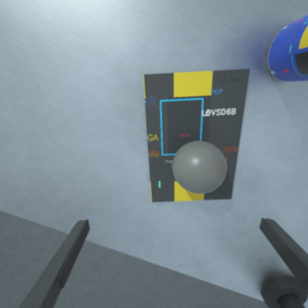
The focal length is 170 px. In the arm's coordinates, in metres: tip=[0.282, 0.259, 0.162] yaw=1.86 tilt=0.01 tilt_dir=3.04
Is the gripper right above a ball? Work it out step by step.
Ball: pixel (200, 167)
Spot straight below the gripper: (162, 141)
Gap right in the picture ~ 0.039 m
Gap up in the picture ~ -0.010 m
Picture right, in the arm's axes = (cos(yaw), sin(yaw)) = (cos(1.86), sin(1.86)) = (-0.285, 0.958)
Picture up, in the arm's axes = (-sin(yaw), cos(yaw)) = (-0.958, -0.285)
Move = gap right * picture right + gap up * picture up = 0.039 * (-0.285, 0.958) + (-0.010) * (-0.958, -0.285) = (-0.002, 0.040) m
Goal = tip + move = (0.282, 0.259) + (-0.002, 0.040) = (0.280, 0.299) m
Distance to move = sqrt((-0.002)**2 + 0.040**2) = 0.040 m
Lined up (within 0.02 m)? 0.040 >= 0.02, so no
